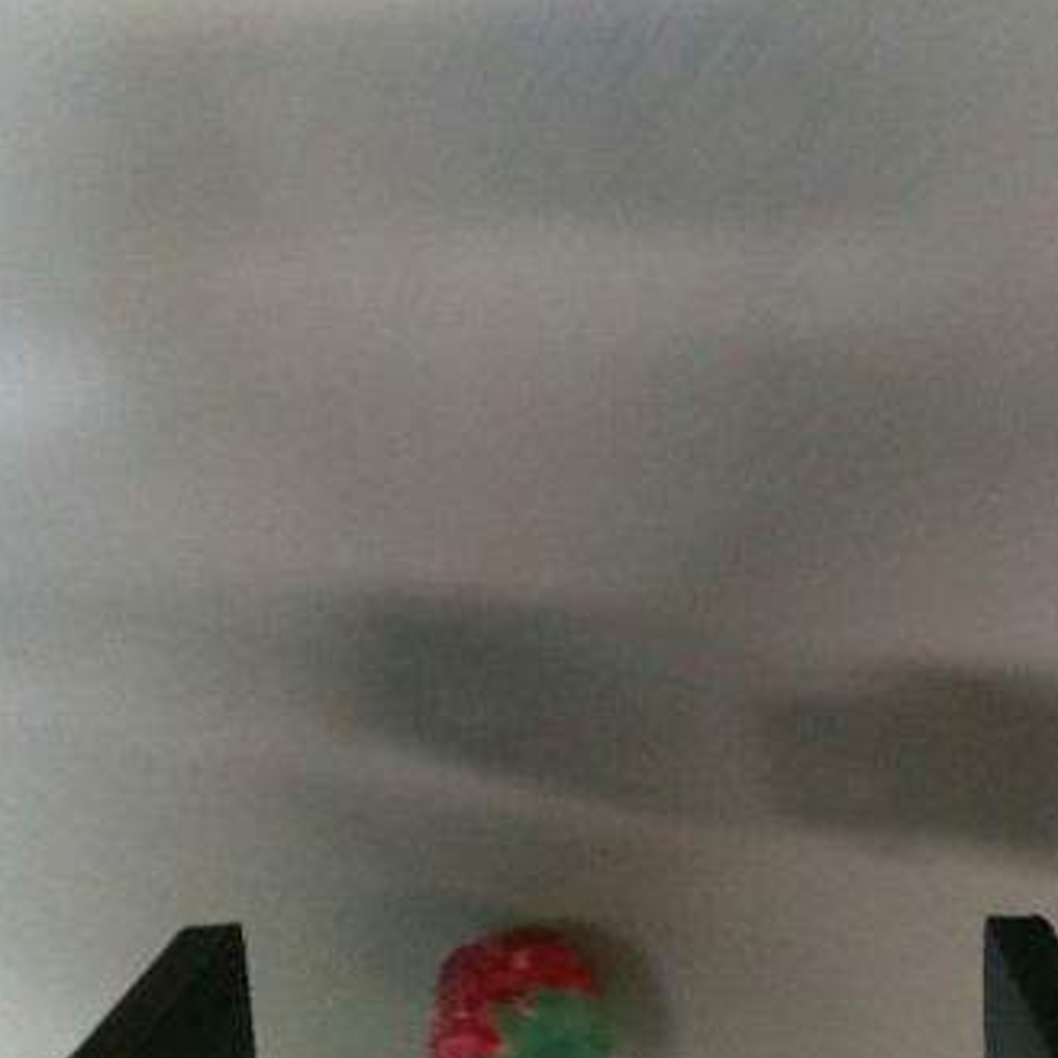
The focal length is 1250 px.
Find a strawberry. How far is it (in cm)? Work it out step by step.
Position in the image: (517, 1046)
Opposite edges: (433, 1033), (611, 1033)
Size in the image = 611 - 433 = 178 px
Real size ≈ 3.1 cm
Distance from the camera = focal length * real size / size in the image = 1250 * 3.1 / 178 = 21.8 cm
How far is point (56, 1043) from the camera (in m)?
0.327
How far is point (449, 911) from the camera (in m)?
0.242
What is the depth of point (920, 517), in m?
0.172
